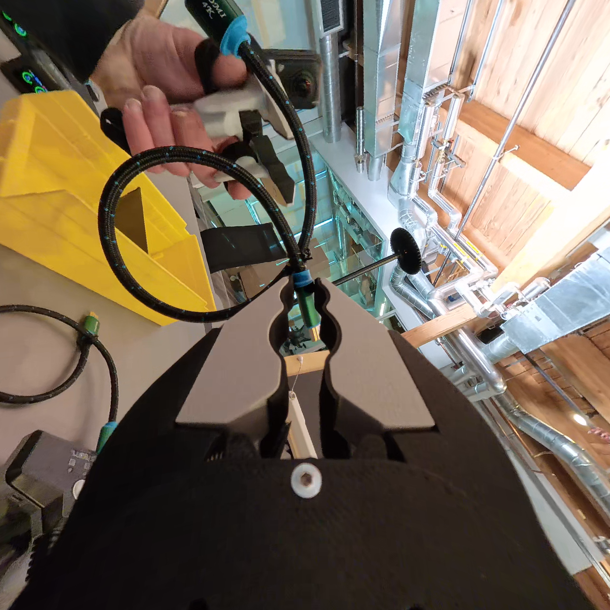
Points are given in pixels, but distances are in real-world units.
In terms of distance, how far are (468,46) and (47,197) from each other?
3.775m

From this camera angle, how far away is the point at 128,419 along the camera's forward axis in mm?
64

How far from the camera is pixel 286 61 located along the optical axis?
24.2 cm

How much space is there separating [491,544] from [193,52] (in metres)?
0.296

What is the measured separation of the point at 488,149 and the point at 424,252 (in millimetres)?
1500

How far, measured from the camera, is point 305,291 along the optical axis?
0.143 m

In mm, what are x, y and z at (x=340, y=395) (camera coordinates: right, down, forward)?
(10, 25, 71)

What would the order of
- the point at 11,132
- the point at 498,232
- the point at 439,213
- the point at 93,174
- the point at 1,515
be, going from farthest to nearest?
the point at 439,213
the point at 498,232
the point at 93,174
the point at 11,132
the point at 1,515

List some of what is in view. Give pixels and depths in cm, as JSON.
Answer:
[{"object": "green HDMI plug", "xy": [308, 310], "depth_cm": 14.6}, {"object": "grey switch", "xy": [39, 462], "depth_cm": 18.1}, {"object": "yellow bin", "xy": [66, 198], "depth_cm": 23.8}]

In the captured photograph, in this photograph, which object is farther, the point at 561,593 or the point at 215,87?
the point at 215,87

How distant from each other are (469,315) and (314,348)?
92.87 inches

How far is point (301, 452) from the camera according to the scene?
1.221 ft

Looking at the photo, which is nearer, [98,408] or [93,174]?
[98,408]

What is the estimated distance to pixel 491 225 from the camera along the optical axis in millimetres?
3130

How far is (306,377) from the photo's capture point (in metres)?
0.465

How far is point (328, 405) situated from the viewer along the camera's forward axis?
7.9cm

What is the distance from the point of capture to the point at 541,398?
133.94 inches

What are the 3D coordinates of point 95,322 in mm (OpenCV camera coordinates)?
(-257, 21, 314)
